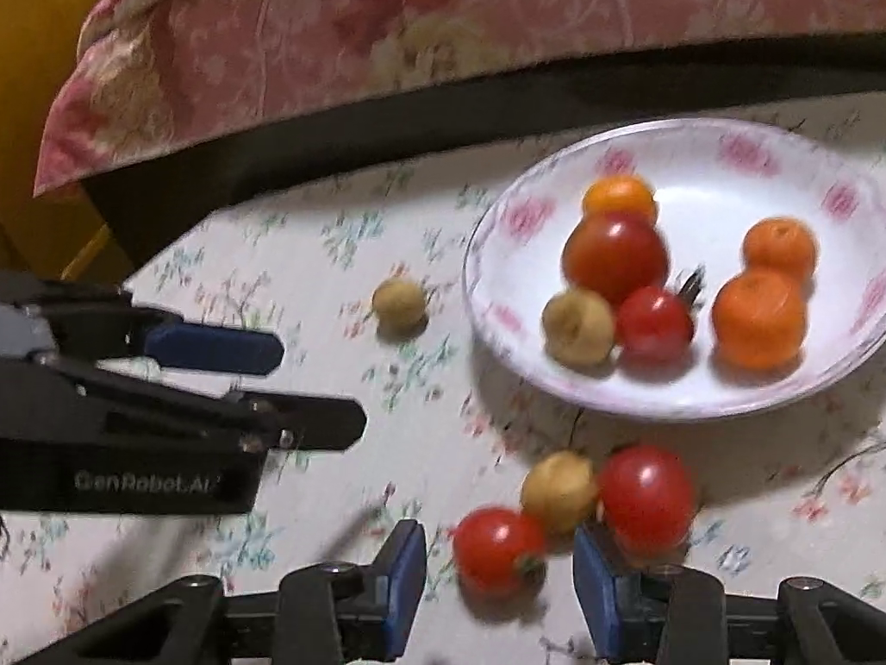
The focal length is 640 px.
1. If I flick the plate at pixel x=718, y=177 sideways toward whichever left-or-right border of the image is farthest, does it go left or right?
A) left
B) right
A)
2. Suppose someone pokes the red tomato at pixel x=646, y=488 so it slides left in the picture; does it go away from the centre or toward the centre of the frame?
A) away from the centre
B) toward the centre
B)
